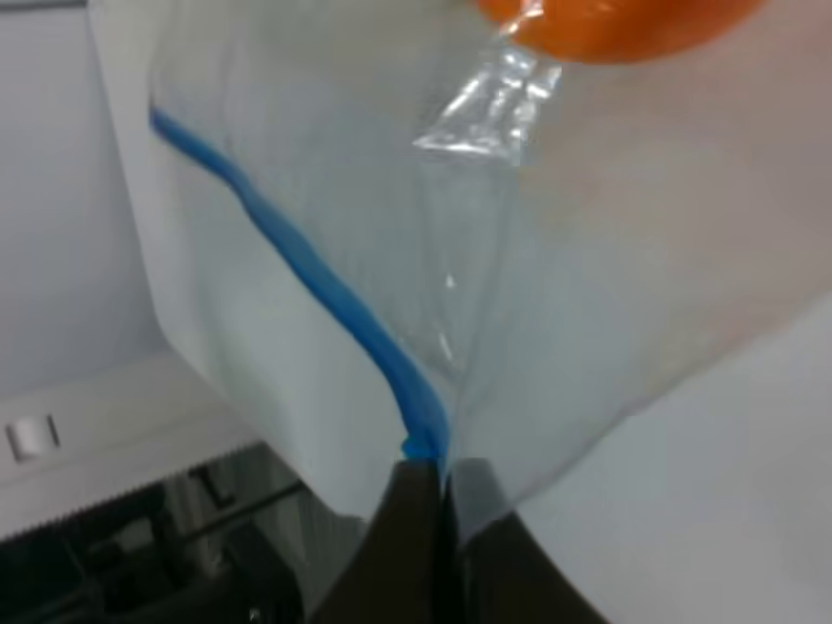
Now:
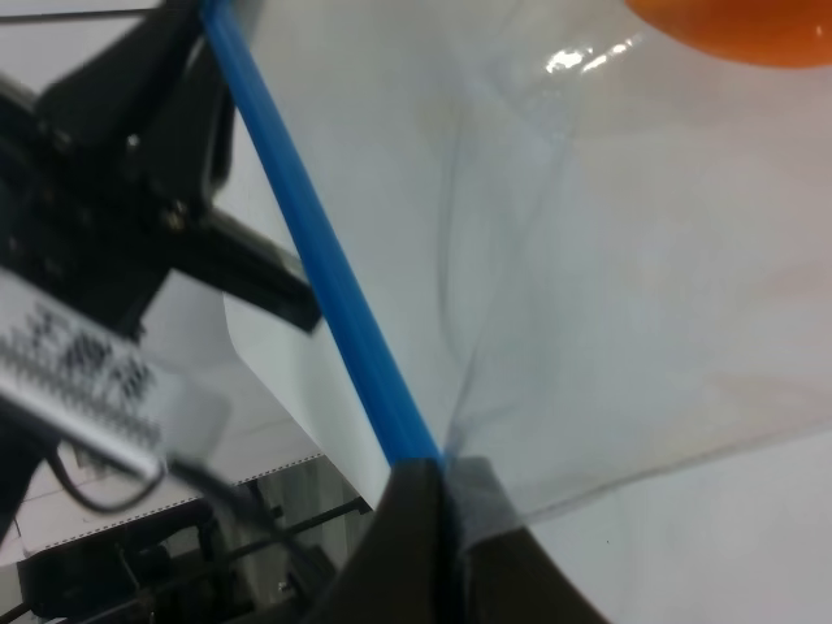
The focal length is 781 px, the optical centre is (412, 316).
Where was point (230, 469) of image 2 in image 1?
[174, 457]
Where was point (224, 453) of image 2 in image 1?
[166, 440]
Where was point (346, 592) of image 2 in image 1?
on the gripper
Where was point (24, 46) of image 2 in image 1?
out of view
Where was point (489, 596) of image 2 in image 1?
on the gripper
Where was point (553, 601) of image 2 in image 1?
on the gripper
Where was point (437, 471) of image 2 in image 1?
on the gripper
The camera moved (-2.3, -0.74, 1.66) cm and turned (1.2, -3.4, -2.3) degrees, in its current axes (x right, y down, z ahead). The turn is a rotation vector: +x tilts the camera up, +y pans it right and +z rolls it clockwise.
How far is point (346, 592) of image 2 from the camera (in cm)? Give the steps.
Same point in image 1: it moves with the camera, so can't triangulate
Depth by eye: about 8.2 cm
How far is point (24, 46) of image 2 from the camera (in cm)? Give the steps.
Same point in image 1: out of view, so can't triangulate
Depth by eye: about 60.6 cm
